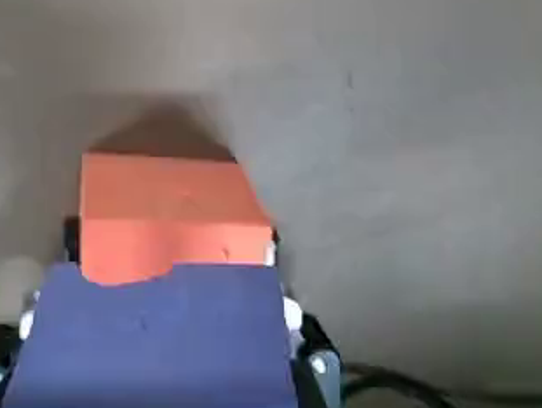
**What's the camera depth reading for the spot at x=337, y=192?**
Around 286 millimeters

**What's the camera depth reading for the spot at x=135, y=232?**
Around 181 millimeters

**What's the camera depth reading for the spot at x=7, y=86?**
Around 238 millimeters

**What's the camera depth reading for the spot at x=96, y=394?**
Around 131 millimeters

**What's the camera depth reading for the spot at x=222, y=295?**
Around 164 millimeters

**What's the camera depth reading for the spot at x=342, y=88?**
Around 268 millimeters

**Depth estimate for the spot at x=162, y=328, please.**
Around 151 millimeters

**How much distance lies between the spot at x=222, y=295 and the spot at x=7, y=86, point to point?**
Around 130 millimeters

